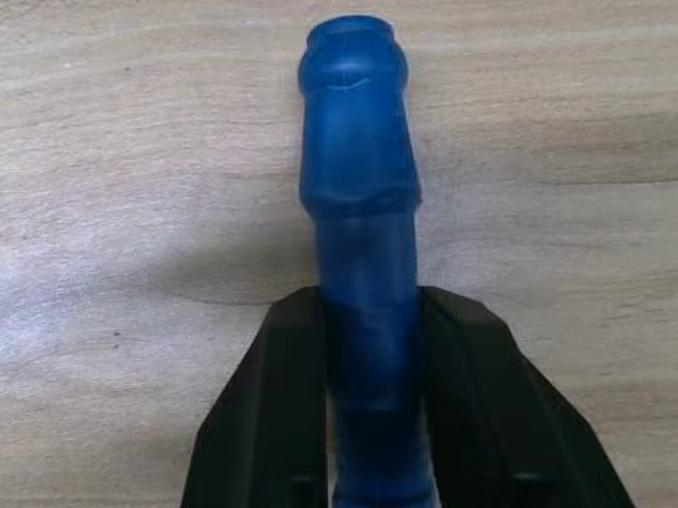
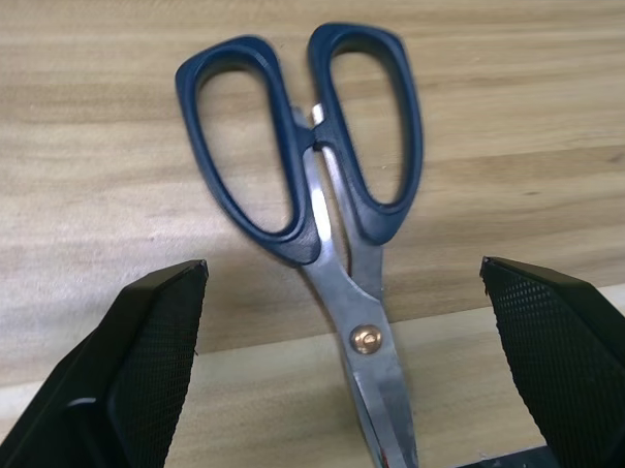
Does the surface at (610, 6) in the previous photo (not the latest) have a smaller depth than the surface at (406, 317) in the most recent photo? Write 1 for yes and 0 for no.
1

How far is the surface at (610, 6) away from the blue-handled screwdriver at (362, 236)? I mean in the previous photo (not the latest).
7.9 centimetres.

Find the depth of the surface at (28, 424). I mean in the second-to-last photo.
10.7 centimetres.

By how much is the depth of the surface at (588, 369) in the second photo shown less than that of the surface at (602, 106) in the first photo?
5.1 centimetres.

